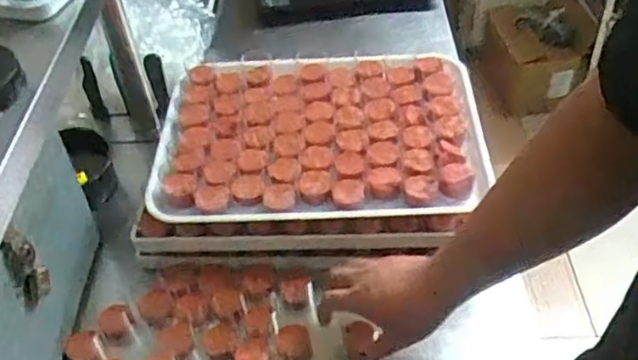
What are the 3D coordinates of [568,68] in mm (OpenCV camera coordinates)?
(781, -349, 2025)

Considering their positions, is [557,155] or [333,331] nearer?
[557,155]

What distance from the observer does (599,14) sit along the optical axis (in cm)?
193.1

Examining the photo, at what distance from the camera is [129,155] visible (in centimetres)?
102.9

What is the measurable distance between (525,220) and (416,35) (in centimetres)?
71.8

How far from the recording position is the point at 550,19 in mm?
2048

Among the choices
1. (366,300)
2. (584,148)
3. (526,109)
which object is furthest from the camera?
(526,109)

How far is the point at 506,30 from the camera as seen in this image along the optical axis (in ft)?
6.773

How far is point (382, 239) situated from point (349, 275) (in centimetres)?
11.3

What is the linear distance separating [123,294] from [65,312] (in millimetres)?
69

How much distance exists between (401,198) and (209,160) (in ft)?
0.813

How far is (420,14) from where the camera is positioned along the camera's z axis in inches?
49.40

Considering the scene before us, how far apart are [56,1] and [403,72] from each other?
0.458 meters

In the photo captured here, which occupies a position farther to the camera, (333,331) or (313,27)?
(313,27)

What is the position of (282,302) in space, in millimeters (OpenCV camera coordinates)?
(-43, 147, 776)

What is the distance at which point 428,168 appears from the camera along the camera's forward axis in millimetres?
779

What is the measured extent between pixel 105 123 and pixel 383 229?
21.01 inches

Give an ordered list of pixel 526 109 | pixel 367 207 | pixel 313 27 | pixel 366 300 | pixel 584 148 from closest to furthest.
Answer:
pixel 584 148 → pixel 366 300 → pixel 367 207 → pixel 313 27 → pixel 526 109

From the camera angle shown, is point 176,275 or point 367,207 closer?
point 367,207

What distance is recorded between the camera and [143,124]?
1036 mm

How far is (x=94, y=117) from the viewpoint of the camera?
1.039 m

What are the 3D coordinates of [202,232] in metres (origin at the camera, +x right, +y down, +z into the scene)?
(-0.141, 0.063, 0.781)

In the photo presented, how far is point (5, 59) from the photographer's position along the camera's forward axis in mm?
619
